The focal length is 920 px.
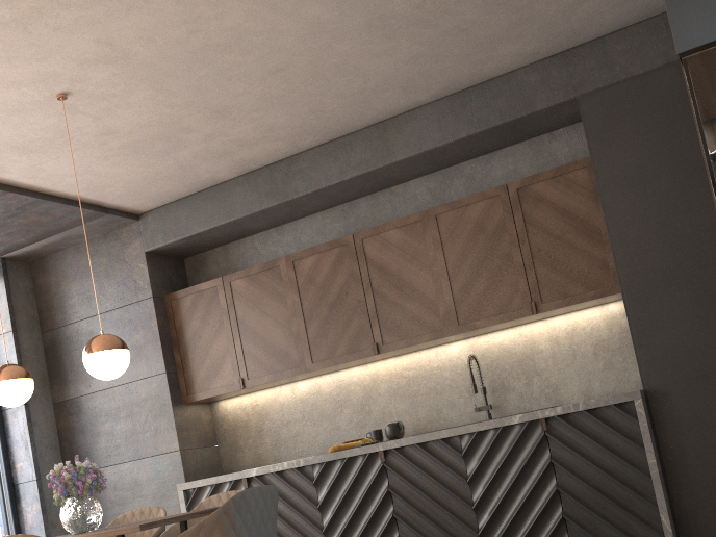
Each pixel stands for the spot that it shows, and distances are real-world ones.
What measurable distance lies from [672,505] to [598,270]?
1.47m

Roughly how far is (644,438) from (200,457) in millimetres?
3407

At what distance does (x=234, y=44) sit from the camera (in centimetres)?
483

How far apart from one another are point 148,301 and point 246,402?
1.09m

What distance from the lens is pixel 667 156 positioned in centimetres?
542

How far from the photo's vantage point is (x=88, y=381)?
7.26 metres

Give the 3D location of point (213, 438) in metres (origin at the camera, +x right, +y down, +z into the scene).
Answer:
(-1.15, 1.35, 7.21)

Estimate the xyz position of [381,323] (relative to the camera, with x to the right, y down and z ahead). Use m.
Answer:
(0.16, 0.38, 6.31)

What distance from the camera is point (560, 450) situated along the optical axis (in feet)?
17.9

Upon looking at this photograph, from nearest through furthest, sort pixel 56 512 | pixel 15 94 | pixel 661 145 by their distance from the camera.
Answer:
1. pixel 15 94
2. pixel 661 145
3. pixel 56 512

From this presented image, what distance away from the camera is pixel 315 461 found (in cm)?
614

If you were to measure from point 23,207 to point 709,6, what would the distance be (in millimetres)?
4539

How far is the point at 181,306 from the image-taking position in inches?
279

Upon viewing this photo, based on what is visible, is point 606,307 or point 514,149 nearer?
point 606,307

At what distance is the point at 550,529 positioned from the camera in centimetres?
541

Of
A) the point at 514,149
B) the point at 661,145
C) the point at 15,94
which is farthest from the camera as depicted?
the point at 514,149

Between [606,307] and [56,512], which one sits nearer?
[606,307]

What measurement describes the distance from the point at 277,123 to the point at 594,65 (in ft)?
6.44

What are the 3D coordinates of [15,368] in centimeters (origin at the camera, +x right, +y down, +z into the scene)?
(-186, 54, 493)

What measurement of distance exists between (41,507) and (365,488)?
2.72 m

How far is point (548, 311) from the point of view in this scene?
19.1ft

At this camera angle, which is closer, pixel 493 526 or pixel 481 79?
pixel 493 526

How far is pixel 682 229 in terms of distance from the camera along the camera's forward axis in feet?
17.5
